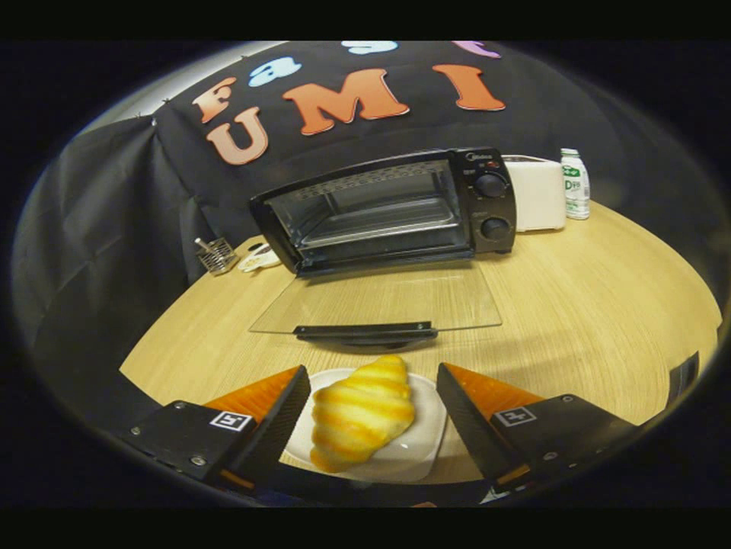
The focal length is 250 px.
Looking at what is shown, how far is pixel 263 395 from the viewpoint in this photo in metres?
0.102

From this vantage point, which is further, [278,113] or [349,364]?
[278,113]

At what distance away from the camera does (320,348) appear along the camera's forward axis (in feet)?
0.912

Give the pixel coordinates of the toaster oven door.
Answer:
(381, 301)

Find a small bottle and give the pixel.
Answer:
(574, 184)

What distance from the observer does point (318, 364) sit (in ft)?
0.848

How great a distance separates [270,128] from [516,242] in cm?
89.2

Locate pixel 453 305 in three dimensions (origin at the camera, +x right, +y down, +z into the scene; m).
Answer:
(0.100, 0.040, 0.269)

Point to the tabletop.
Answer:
(587, 305)

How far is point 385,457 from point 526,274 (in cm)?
28.2

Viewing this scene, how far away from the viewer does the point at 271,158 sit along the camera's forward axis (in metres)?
0.805

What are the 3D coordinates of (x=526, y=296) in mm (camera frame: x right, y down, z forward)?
(183, 26, 241)

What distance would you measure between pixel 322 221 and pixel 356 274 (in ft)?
0.503

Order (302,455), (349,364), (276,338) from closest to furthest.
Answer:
(302,455)
(349,364)
(276,338)

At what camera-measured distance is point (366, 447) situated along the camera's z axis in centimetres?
12.7

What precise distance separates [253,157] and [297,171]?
20.8cm

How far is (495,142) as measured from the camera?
62.6cm

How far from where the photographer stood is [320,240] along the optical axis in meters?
0.361

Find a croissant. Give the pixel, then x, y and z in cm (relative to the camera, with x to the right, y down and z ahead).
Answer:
(361, 412), at (-0.4, 10.6, 14.4)

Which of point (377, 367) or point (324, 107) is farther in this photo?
point (324, 107)

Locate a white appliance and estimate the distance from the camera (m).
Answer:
(537, 194), 0.300 m

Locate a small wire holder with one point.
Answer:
[218,254]

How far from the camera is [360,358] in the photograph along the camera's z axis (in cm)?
24.8
